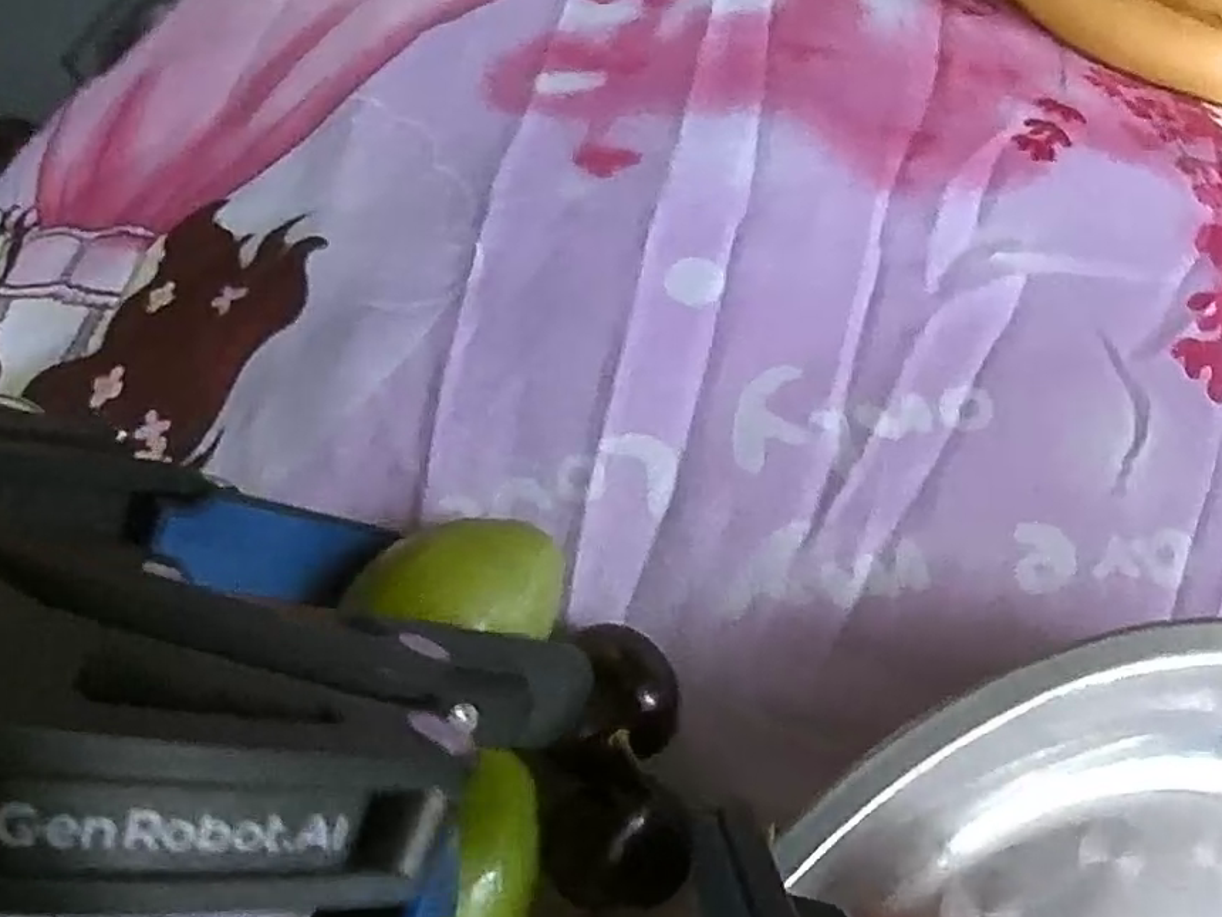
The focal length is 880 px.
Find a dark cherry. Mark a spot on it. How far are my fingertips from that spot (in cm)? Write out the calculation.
Where the fingertips would meet: pixel (574, 832), depth ~ 12.9 cm
Dark cherry: pixel (635, 690), depth ~ 16.1 cm
Forward = object depth - fingertip depth = 16.1 - 12.9 = 3.2 cm
Right of the fingertips ~ 1.2 cm
Down from the fingertips ~ -1.8 cm
Distance = sqrt(forward**2 + right**2 + down**2) = sqrt(3.2**2 + 1.2**2 + (-1.8)**2) = 3.9 cm
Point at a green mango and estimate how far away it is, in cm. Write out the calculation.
Location: (469, 575)
Opposite edges: (375, 558), (563, 585)
Size in the image = sqrt((563 - 375)**2 + (585 - 558)**2) = 190 px
Actual size ~ 3.7 cm
Depth = focal length * actual size / size in the image = 880 * 3.7 / 190 = 17.1 cm
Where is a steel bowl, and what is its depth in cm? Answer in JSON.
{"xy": [1180, 805], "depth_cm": 14.9}
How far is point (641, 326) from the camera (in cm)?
19.7
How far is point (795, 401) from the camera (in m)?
0.187
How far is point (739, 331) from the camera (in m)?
0.193
